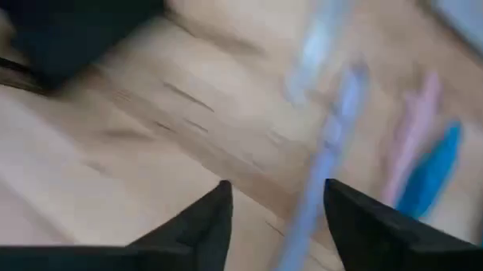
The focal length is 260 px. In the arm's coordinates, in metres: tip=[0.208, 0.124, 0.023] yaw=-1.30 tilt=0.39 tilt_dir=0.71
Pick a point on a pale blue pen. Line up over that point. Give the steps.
Pale blue pen: pixel (347, 104)
Spot straight below the gripper: (284, 177)
Gap right in the image ≈ 0.034 m
Gap up in the image ≈ 0.040 m
Image right, in the arm's axes = (cos(yaw), sin(yaw)) = (cos(-1.30), sin(-1.30)) = (0.267, -0.964)
Image up, in the arm's axes = (-sin(yaw), cos(yaw)) = (0.964, 0.267)
Move = gap right × image right + gap up × image up = 0.034 × (0.267, -0.964) + 0.040 × (0.964, 0.267) = (0.048, -0.022) m
New position = tip + move = (0.208, 0.124) + (0.048, -0.022) = (0.256, 0.102) m
Distance to move = √(0.048² + (-0.022)²) = 0.053 m
Lined up before moving (within 0.02 m)? 0.053 ≥ 0.02, so no
